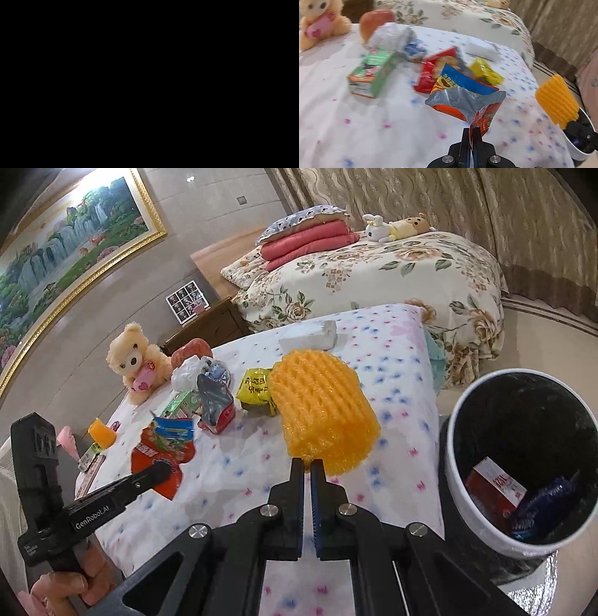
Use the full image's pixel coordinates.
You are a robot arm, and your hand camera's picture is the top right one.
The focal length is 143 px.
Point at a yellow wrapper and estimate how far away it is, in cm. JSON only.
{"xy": [486, 71], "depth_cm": 21.5}
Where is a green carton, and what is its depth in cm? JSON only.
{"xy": [373, 73], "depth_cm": 16.2}
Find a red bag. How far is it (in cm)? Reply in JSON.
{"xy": [433, 73], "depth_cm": 19.9}
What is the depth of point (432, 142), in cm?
15.5
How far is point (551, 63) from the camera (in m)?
1.840
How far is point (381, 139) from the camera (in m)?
0.136
